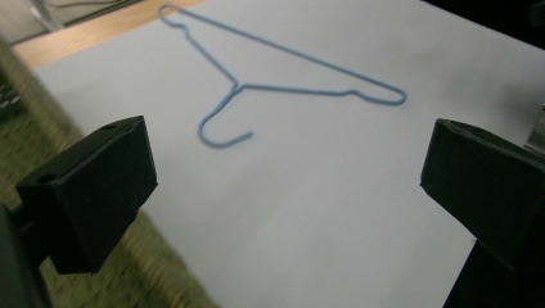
what is distance of point (408, 158) to the camera
[inches]
About 12.1 inches.
depth of point (247, 177)
[inches]
The depth is 11.0 inches.
What's the as-the-crow-flies distance from point (153, 21) to point (429, 85) (inches)?
That's roughly 16.5 inches.
For my depth test, please say which of point (232, 103) and point (212, 13) is the farther object.
Point (212, 13), it's more distant.
